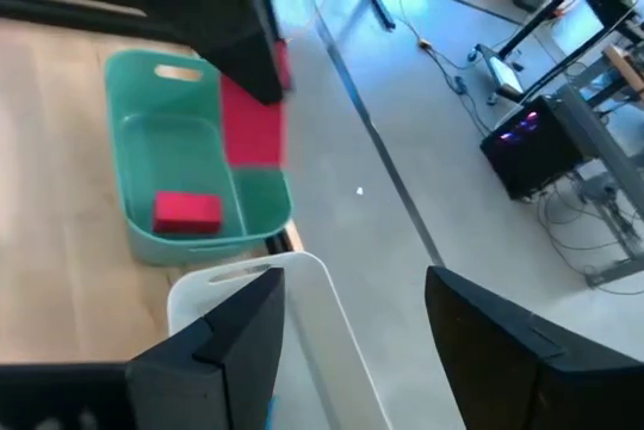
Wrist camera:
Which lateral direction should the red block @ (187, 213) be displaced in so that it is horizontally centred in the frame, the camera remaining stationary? Right.
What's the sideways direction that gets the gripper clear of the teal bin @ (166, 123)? Right.
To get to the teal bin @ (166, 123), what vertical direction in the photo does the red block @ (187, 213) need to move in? Up.
